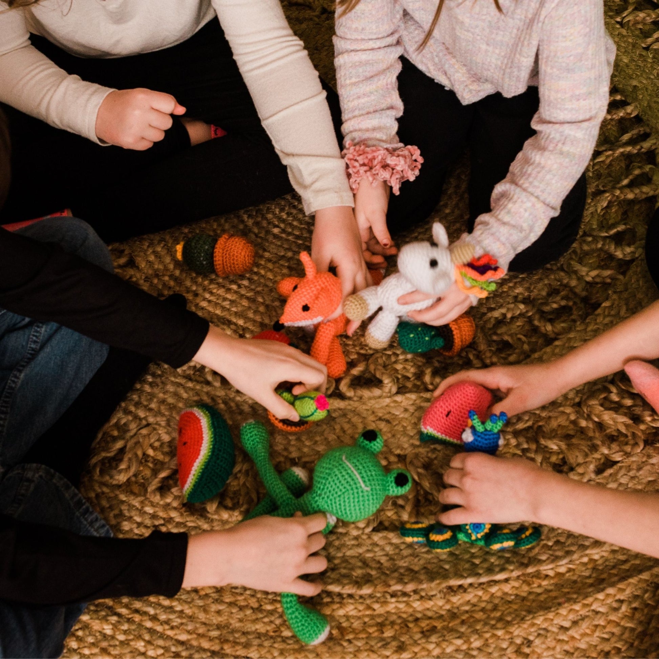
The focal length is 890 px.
Prompt: Sanity check: how long is the crochet orange fox toy at x=315, y=312 really in cm? Just the number.
Response: 14.1

Prompt: Sanity check: how long is the crochet watermelon slice at x=204, y=453 really in cm? Just the number.
Response: 10.5

Prompt: How wide does the hand have to open to take the crochet orange fox toy at x=315, y=312 in cm? Just the number.
Response: 6.9

Prompt: the crochet watermelon slice at x=204, y=453, width
In cm, please. Just the number.
Response: 6.3

Prompt: Guess how far the crochet orange fox toy at x=315, y=312 is from the lens. In cm, please. Just the number.
Response: 97.3

